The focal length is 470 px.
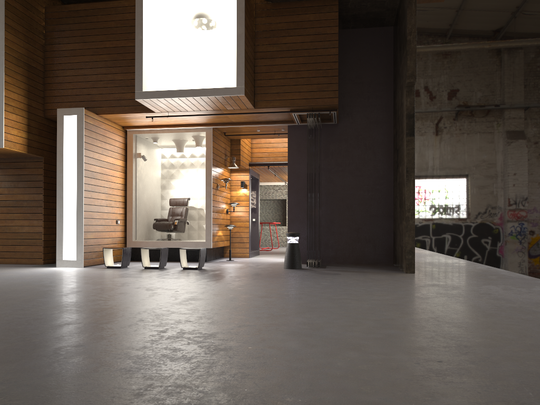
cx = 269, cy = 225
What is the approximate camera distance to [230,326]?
11.9 ft

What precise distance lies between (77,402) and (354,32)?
386 inches

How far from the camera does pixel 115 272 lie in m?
8.04

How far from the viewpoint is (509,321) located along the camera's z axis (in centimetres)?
380

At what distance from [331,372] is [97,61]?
9.00 meters

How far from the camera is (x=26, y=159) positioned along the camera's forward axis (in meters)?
9.72

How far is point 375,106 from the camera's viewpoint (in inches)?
394

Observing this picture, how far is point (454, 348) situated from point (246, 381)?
4.68ft

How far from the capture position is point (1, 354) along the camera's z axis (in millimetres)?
2800

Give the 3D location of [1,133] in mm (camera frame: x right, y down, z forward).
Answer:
(-4892, -1691, 8520)

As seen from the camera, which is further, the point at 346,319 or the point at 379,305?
the point at 379,305

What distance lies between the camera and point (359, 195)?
10.0 metres

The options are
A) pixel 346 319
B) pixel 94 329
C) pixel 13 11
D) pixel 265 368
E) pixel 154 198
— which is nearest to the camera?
pixel 265 368

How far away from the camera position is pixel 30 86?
9238 mm

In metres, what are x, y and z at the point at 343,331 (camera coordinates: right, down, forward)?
(0.53, 0.78, 3.42)

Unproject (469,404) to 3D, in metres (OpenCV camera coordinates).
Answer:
(0.86, 0.77, 2.01)

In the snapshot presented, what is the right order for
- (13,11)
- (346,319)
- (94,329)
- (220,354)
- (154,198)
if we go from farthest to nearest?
(154,198) > (13,11) > (346,319) > (94,329) > (220,354)

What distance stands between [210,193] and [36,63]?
4.37 m

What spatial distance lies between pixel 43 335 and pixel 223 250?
8.84 meters

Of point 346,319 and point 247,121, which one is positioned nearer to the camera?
point 346,319

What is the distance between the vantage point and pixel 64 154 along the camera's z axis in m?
9.06

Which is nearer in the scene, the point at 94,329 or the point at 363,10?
the point at 94,329

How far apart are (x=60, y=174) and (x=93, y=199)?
0.76 meters
